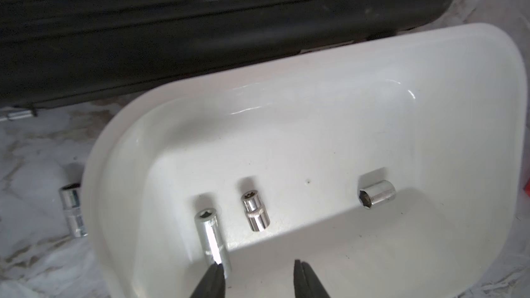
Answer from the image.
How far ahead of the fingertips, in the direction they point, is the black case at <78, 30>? 2.1 centimetres.
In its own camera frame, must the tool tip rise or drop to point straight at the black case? Up.
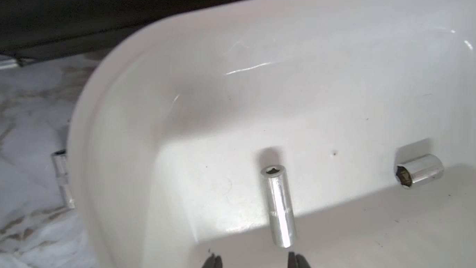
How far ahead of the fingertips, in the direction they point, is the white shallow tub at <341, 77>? 8.6 centimetres.
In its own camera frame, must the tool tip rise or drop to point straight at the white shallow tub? Up.
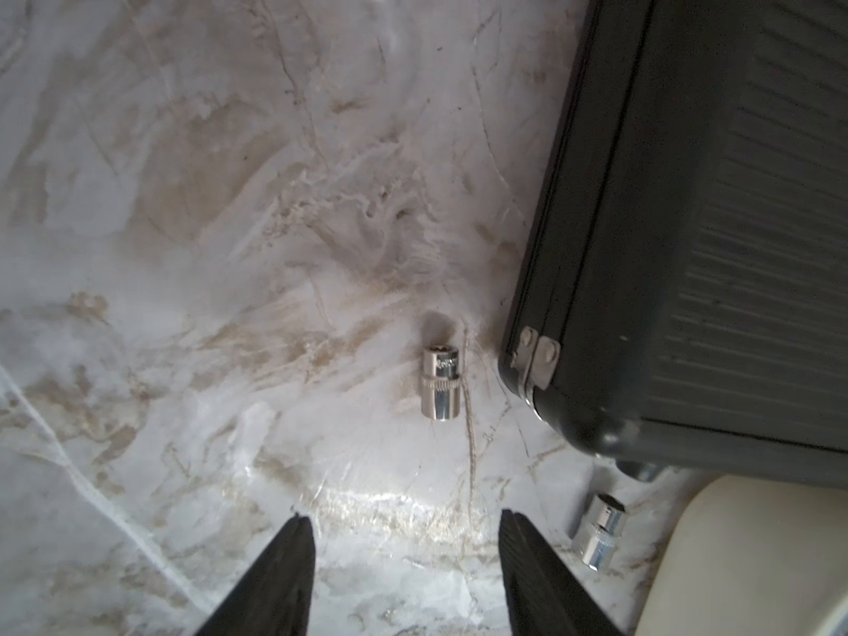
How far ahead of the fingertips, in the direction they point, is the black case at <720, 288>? 2.1 centimetres.
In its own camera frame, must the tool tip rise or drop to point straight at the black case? Up.
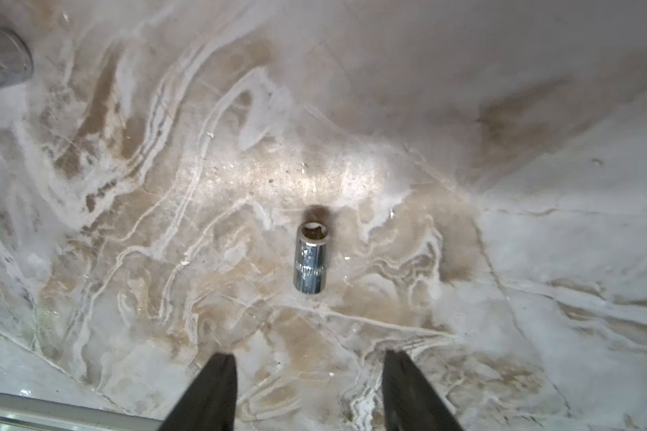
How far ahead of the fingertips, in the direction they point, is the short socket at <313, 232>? 4.8 centimetres.
